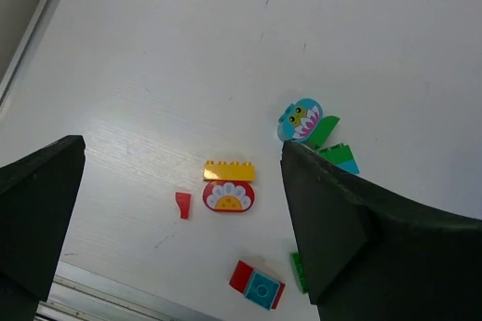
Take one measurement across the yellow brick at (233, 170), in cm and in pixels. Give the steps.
Actual size ≈ 6.3 cm
Endpoints: (204, 170), (254, 171)
Size in the image = √((254 − 204)² + (171 − 170)²) = 50 px
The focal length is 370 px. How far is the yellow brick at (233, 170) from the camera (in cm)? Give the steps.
Depth = focal length × actual size / size in the image = 370 × 6.3 / 50 = 46.6 cm
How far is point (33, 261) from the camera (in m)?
0.105
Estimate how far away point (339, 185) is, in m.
0.094
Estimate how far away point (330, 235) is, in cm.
9.5
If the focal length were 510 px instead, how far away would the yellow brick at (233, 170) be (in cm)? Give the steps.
Depth = focal length × actual size / size in the image = 510 × 6.3 / 50 = 64.3 cm
